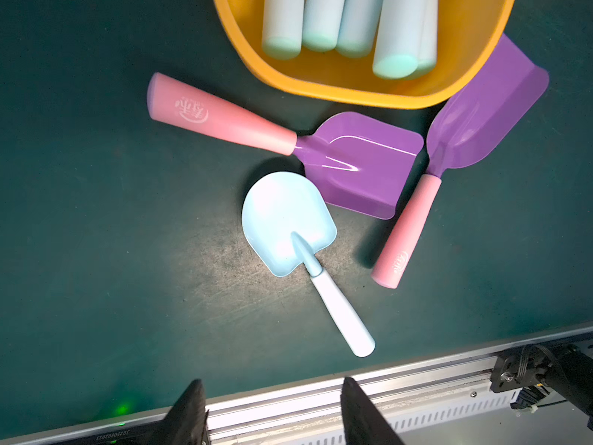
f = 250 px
the pink handle at (181, 105) end-to-end length: 10.4 cm.
shallower of the pink handle at (181, 105) and the light blue shovel at (288, 225): The pink handle.
viewer distance to the purple shovel at (479, 114): 21.9 cm.
